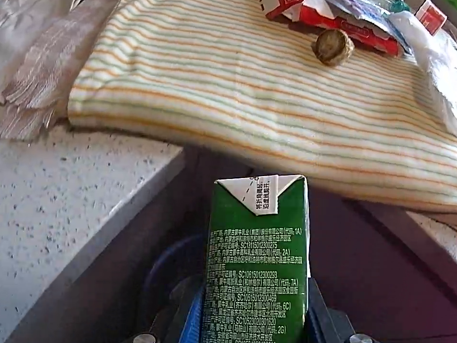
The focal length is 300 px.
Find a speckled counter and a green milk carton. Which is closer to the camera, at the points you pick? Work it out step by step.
Speckled counter: at (8, 253), depth: about 12.3 cm
Green milk carton: at (256, 291), depth: about 9.9 cm
Comparison: 9.9 < 12.3
Closer: green milk carton
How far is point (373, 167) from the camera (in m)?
0.200
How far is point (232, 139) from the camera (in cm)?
17.6
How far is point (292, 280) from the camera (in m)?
0.098
